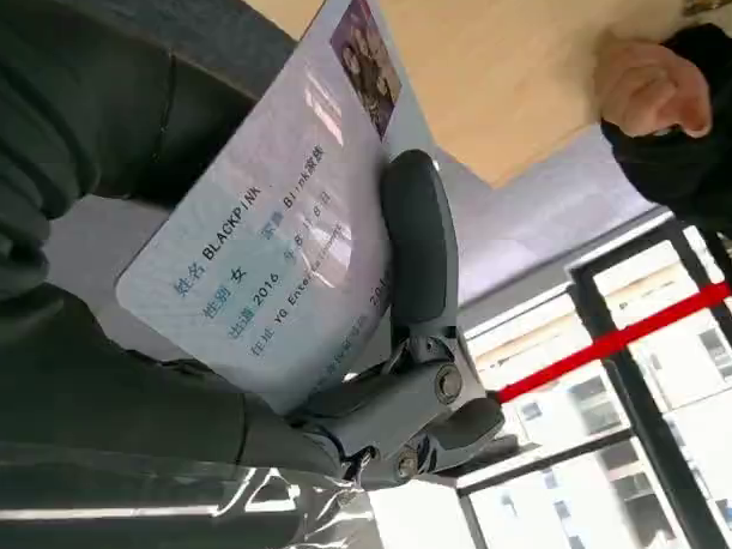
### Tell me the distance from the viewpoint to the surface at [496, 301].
11.6 ft.

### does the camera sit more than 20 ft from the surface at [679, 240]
No.

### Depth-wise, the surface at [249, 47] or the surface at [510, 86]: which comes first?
The surface at [510, 86].

